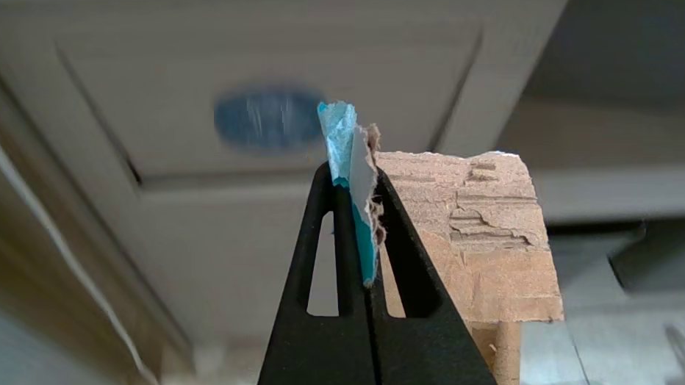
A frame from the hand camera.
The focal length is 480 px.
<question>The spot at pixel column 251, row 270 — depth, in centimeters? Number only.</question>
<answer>67.5</answer>
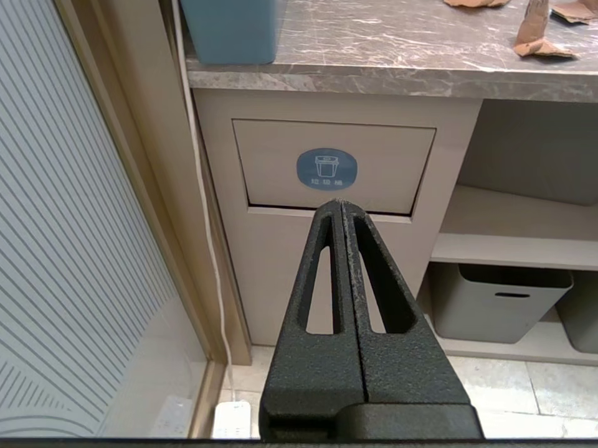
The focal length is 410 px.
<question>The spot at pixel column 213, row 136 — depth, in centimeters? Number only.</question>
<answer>63.7</answer>
